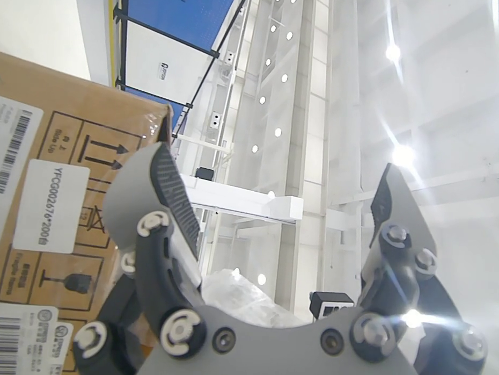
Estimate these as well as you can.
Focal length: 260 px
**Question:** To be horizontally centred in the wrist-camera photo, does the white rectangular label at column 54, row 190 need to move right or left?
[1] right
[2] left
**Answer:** [1] right

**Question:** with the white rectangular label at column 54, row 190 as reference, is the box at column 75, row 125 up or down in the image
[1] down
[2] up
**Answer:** [2] up

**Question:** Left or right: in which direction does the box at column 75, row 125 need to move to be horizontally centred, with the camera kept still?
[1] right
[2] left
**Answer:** [1] right

